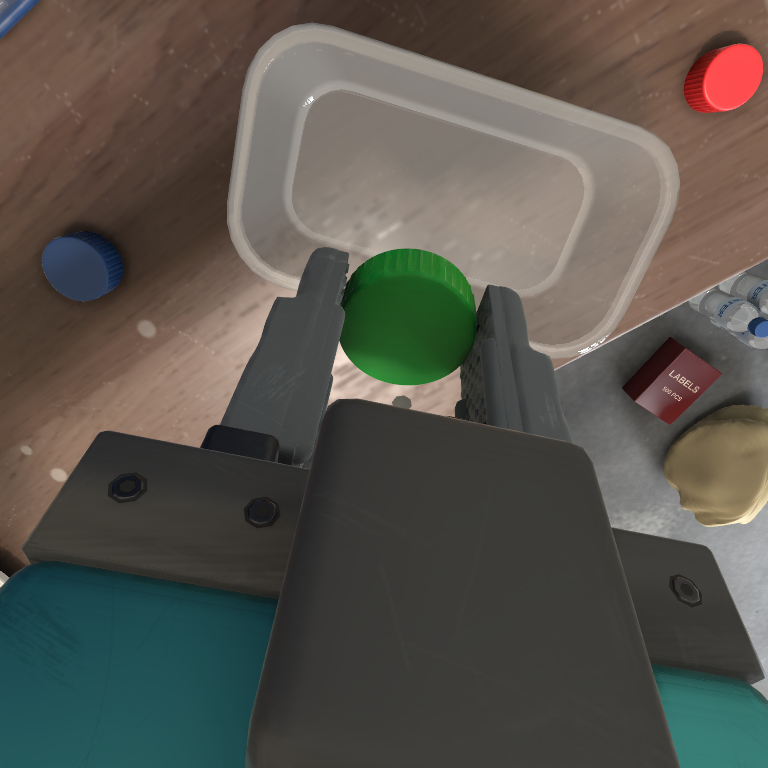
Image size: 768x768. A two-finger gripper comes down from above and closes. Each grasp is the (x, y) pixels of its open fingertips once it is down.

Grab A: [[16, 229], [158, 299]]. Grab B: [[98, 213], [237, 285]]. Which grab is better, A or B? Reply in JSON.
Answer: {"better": "A", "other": "slips"}

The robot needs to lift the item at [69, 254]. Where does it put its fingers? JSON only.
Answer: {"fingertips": [[57, 210], [118, 313]]}

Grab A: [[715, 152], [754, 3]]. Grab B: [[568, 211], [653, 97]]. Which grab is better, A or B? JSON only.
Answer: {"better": "A", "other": "misses"}

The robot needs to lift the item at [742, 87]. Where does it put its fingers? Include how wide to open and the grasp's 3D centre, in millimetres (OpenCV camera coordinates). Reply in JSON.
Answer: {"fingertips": [[709, 138], [720, 18]], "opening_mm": 45, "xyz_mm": [142, -130, 219]}

